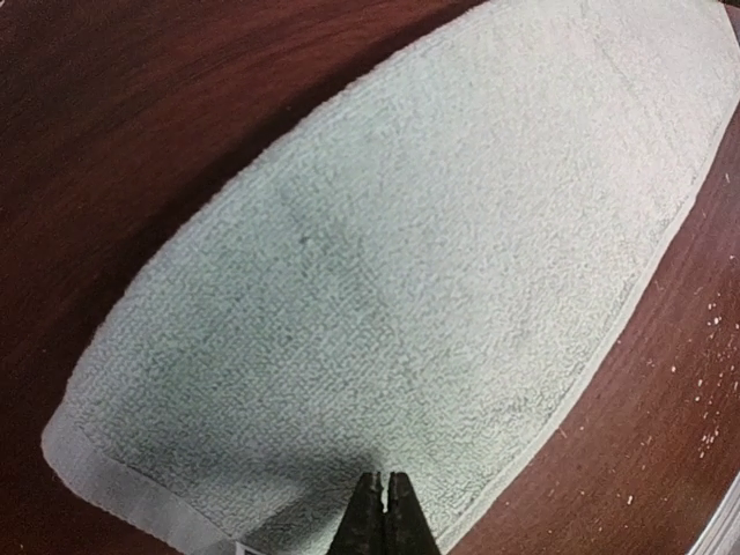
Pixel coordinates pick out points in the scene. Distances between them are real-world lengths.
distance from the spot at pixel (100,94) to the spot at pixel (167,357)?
about 7.8 centimetres

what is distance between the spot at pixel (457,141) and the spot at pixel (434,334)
about 5.7 centimetres

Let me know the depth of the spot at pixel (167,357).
about 8.0 centimetres

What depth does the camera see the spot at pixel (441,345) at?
about 10.7 centimetres

